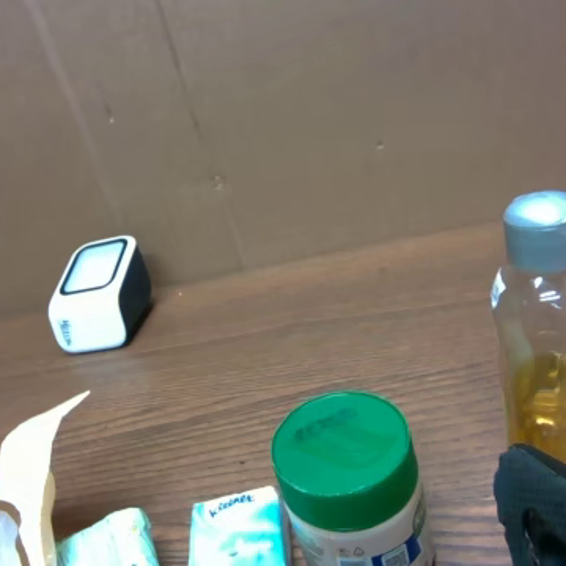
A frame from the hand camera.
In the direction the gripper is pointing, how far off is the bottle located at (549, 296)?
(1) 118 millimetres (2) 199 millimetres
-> 1
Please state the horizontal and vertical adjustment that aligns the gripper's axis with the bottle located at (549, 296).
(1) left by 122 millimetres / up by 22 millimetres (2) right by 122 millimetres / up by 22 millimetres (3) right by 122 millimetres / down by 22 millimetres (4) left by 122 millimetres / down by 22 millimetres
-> 3
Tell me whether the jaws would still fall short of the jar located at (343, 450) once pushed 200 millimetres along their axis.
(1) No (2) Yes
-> 1
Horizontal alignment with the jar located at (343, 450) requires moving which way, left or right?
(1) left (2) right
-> 2
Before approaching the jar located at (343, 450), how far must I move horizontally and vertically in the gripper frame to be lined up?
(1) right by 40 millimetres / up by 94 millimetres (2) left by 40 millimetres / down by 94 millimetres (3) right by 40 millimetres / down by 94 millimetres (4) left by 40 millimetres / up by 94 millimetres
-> 3
